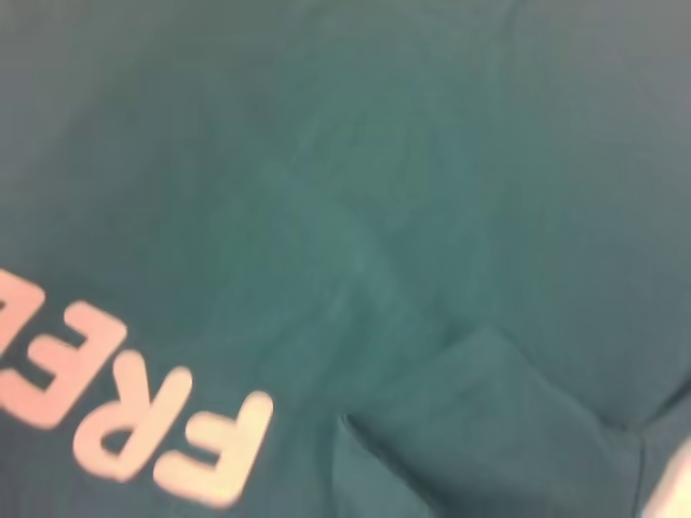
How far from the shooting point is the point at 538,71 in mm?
423

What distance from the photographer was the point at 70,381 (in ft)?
0.90

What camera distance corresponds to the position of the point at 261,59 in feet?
1.33

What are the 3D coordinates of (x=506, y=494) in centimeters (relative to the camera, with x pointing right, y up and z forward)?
(6.0, -9.1, 25.7)

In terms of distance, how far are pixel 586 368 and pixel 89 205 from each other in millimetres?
250

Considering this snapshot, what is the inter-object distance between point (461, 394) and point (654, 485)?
84 millimetres

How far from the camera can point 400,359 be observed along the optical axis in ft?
0.96

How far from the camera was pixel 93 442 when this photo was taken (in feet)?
0.86

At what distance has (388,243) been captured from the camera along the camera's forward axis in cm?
33.0

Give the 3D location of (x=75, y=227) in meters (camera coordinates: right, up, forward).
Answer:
(-0.134, 0.016, 0.320)

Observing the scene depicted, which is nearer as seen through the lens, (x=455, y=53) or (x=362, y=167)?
(x=362, y=167)

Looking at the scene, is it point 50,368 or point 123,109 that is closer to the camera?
point 50,368

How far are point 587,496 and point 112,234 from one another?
0.24 metres

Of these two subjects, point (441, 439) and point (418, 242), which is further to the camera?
point (418, 242)

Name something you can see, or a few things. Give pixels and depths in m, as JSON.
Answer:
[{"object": "shirt", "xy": [356, 195], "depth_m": 0.347}, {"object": "lettering", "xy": [119, 406], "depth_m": 0.271}]

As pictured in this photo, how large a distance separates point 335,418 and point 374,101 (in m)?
0.20

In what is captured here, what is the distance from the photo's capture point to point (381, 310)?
0.31 metres

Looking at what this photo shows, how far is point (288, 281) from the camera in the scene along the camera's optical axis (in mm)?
312
